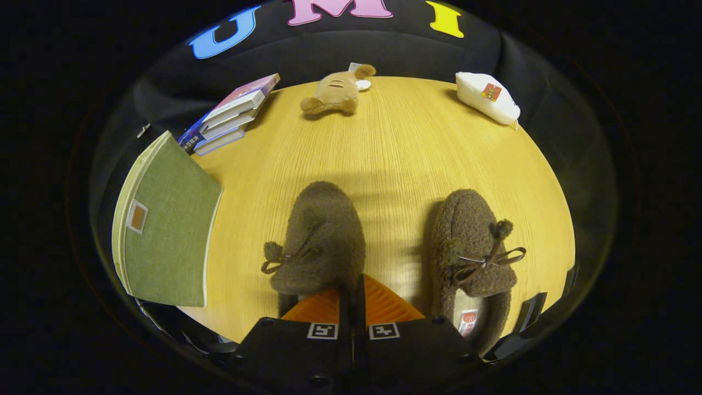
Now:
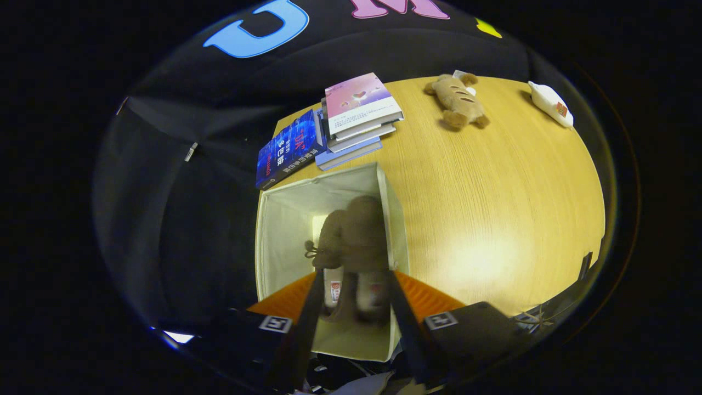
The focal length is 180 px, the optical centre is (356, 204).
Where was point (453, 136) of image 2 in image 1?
[307, 125]
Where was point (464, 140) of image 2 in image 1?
[316, 128]
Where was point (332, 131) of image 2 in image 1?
[204, 120]
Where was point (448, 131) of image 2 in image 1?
[306, 120]
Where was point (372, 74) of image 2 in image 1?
[275, 75]
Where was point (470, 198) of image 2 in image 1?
[282, 186]
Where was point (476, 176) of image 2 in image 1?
[303, 162]
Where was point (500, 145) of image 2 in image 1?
[361, 130]
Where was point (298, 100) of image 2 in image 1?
hidden
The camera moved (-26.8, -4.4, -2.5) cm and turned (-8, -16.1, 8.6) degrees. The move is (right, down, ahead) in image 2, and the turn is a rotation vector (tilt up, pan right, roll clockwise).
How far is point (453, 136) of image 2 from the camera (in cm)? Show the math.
Same point in image 1: (307, 125)
Lens distortion: too large to triangulate
Estimated depth ≈ 35.0 cm
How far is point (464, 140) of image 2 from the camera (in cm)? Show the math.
Same point in image 1: (316, 128)
Lens distortion: too large to triangulate
Estimated depth ≈ 33.6 cm
